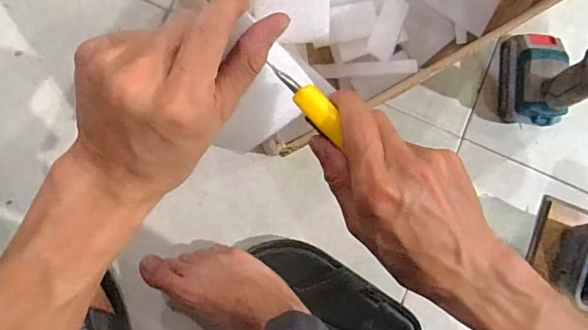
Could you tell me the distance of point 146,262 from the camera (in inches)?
19.88

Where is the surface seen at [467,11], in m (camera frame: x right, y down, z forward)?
(0.216, -0.192, 0.564)

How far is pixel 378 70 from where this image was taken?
0.550 metres

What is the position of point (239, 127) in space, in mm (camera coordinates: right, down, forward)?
(-41, -28, 352)

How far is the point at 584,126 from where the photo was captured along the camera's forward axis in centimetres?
60.7

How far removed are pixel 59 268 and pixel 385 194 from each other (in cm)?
17.2

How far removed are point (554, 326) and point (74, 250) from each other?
26.9cm

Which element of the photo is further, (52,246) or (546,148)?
(546,148)

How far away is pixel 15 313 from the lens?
0.789 feet

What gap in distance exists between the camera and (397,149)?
0.259 m

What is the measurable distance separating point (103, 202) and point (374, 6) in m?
0.401

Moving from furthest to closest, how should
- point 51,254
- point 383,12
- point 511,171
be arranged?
point 511,171, point 383,12, point 51,254

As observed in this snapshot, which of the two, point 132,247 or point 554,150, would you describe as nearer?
point 132,247

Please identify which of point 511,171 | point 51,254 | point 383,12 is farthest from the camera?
point 511,171

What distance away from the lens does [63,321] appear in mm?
257

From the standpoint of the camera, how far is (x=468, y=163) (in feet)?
1.981

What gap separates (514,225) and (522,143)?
4.35 inches

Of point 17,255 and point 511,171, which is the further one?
point 511,171

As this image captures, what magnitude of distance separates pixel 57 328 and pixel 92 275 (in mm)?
32

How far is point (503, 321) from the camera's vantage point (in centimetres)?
25.9

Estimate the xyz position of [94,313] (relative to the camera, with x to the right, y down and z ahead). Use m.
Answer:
(-0.208, 0.155, 0.503)

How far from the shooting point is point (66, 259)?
0.813ft

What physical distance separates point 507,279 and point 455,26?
402 millimetres
